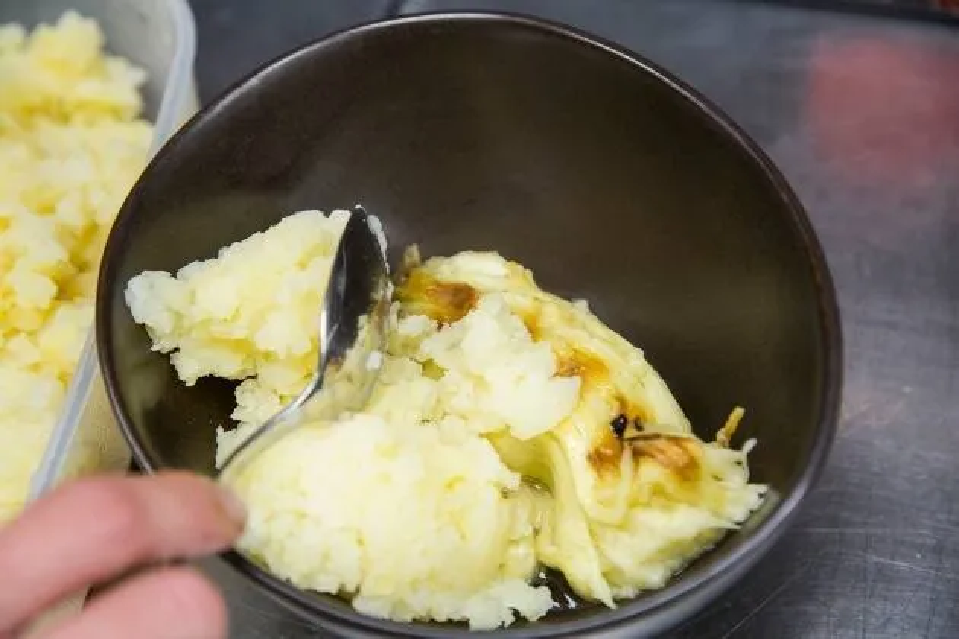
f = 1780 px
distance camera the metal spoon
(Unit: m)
0.388 metres
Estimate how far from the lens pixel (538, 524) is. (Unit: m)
0.389 metres
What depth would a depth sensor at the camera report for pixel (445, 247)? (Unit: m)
0.453 metres
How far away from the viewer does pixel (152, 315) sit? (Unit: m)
0.389 metres
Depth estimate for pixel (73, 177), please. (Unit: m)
0.451 metres
